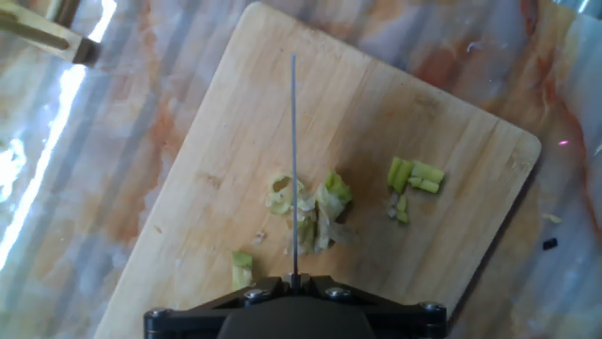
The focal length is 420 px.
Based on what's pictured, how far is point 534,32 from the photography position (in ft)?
1.021

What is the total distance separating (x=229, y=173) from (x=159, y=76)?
9.3cm

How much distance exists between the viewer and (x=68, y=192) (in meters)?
0.335

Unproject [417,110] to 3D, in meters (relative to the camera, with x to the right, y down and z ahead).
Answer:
(0.081, -0.039, 0.304)

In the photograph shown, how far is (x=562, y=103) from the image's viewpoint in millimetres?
316

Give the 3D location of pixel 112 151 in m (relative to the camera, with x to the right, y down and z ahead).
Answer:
(-0.149, -0.011, 0.331)

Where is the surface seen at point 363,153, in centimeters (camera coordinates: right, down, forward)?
(4.3, -0.8, 30.8)

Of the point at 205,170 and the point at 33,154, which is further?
the point at 33,154

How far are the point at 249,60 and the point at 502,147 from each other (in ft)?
0.626

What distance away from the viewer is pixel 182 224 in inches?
12.44

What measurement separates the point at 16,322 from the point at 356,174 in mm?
300

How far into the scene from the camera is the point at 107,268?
339 millimetres

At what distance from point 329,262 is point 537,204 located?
0.164 m

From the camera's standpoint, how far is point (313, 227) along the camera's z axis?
0.313 meters

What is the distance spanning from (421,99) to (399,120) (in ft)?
0.070

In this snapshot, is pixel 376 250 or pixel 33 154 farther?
pixel 33 154

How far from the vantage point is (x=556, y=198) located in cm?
32.3

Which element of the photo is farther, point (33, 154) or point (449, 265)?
point (33, 154)

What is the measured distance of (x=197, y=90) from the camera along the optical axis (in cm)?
32.5

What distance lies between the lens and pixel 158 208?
31.6cm
